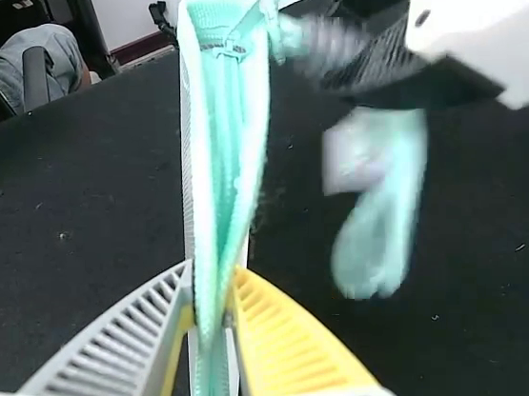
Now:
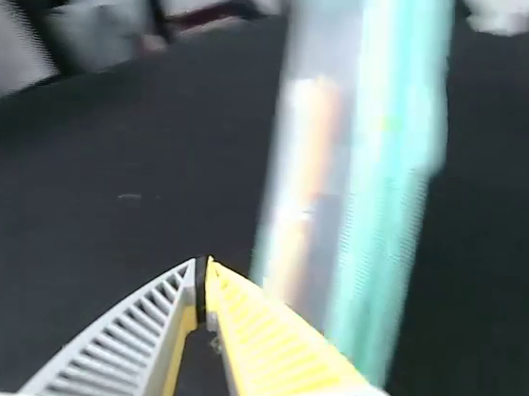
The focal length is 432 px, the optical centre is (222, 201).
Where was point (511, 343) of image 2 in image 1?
[432, 302]
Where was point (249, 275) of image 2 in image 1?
hidden
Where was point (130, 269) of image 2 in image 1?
[61, 303]
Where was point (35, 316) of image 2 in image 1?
out of view
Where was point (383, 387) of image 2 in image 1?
hidden
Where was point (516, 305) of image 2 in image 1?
[431, 265]
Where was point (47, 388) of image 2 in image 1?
on the gripper
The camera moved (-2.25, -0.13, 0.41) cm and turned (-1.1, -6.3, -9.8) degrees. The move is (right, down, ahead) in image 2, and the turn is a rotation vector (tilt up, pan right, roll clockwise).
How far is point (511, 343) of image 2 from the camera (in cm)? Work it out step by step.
In image 1: (432, 302)
Lens distortion: small
Corrected for the turn = (432, 302) rotated by (1.1, 6.3, 9.8) degrees = (471, 339)
Shift in x = 471 - 511 = -40 px
Pixels from centre = 471 - 222 = 249 px
Depth = (focal length * move right - pixels from centre * move ahead) / shift = (432 * (-2.25) - 249 * 0.41) / (-40) = (-972 - 102.09) / (-40) = -1074.09 / (-40) = 26.9 cm
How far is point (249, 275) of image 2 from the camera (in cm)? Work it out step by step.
In image 1: hidden, so can't triangulate
Depth by eye ≈ 30.6 cm
